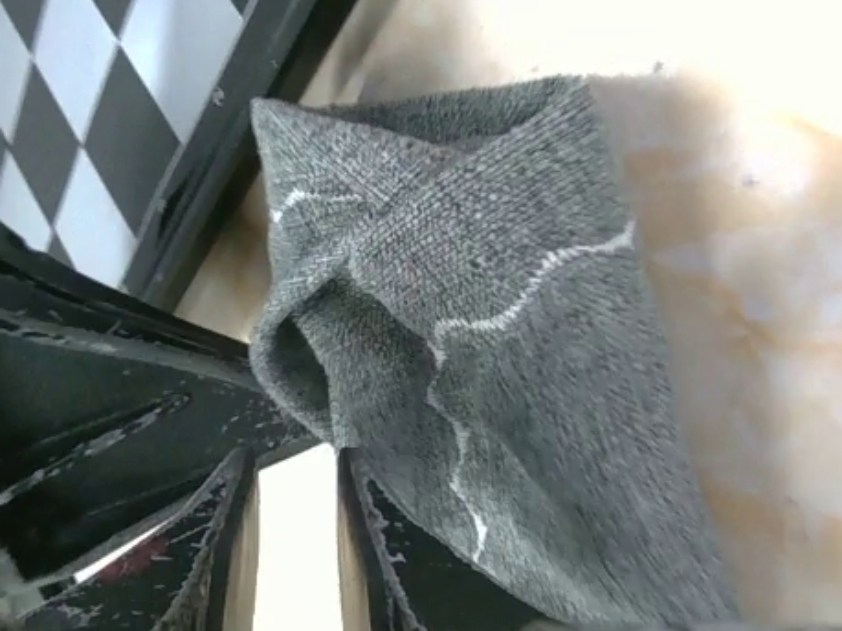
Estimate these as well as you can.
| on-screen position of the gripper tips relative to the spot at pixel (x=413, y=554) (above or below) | Above. |
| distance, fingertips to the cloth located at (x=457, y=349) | 4 cm. |
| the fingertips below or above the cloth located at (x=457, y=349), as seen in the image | Below. |
